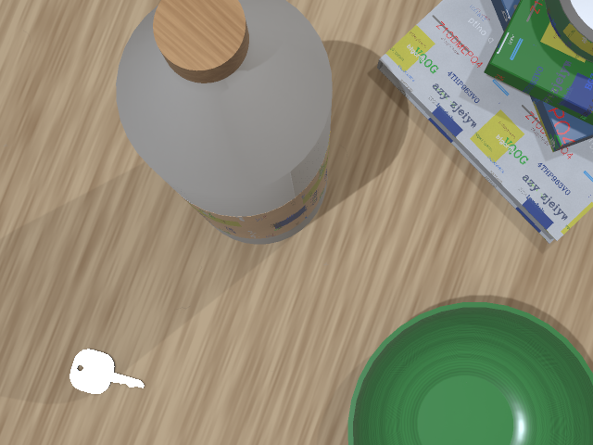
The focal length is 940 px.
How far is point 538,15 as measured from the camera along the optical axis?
0.555 m

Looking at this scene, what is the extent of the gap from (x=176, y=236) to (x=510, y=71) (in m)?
0.233

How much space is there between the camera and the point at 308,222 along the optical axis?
602 mm

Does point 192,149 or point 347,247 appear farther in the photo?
point 347,247

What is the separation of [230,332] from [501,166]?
0.660 feet

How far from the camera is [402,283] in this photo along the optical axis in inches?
23.70

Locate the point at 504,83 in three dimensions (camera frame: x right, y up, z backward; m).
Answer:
(0.132, 0.088, -0.594)

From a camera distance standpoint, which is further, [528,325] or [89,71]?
[89,71]

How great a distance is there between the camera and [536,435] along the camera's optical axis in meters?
0.582

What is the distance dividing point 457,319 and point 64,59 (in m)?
0.307

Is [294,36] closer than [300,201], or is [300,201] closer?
[294,36]

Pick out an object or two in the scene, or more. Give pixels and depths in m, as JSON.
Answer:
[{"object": "bottle", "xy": [232, 111], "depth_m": 0.336}, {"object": "key", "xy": [97, 373], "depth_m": 0.597}]

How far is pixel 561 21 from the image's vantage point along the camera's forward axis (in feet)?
1.752

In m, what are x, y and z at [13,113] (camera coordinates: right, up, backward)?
(-0.187, 0.072, -0.620)

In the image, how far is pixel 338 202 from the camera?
60.9 centimetres

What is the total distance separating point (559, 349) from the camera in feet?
1.824

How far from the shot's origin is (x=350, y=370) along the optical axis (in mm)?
597

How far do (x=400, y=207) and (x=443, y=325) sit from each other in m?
0.084
